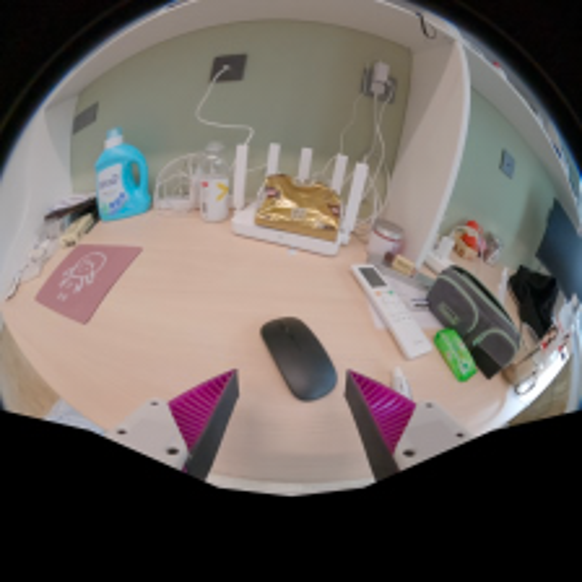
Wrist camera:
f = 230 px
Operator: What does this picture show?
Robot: A fisheye view from a gripper shows a light wooden desk with a dark computer mouse in front and assorted household items around it.
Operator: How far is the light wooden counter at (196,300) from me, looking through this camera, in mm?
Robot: 307 mm
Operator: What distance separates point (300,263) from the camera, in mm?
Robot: 404 mm
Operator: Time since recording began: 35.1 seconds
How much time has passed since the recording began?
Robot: 35.1 seconds have passed since the recording began.
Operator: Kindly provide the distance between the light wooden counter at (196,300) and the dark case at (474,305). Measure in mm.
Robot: 412 mm
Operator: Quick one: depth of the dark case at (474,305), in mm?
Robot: 255 mm
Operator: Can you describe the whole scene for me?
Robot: A pale wooden desk stands against a green wall with white panels at its sides, and two gripper fingers with magenta ridges reach in from the bottom. A dark mouse lies near the middle, with a white router, a gold package and a blue jug toward the back. On the right are a white remote control, a green packet and a dark grey pouch.
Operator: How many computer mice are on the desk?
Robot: Just one.
